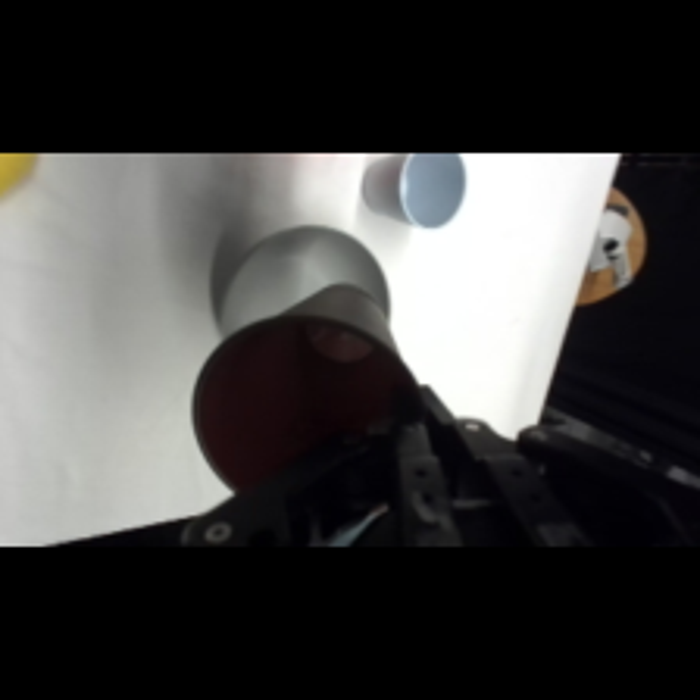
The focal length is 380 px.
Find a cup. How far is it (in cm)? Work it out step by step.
Pixel: (423, 192)
Endpoints: (364, 190), (464, 190)
Span in pixels = 464 - 364 = 100 px
True span ≈ 10.3 cm
Depth = focal length × true span / span in pixels = 380 × 10.3 / 100 = 39.1 cm
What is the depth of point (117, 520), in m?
0.400
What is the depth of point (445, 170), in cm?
38.4
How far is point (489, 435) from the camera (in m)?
0.113
